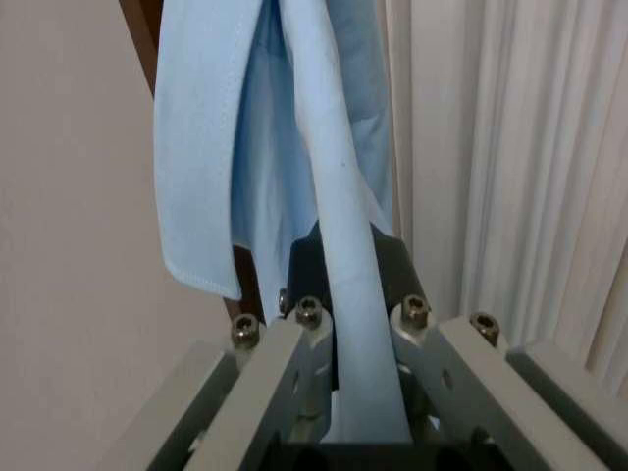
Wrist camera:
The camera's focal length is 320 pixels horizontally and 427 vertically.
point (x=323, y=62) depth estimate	12.2 centimetres.
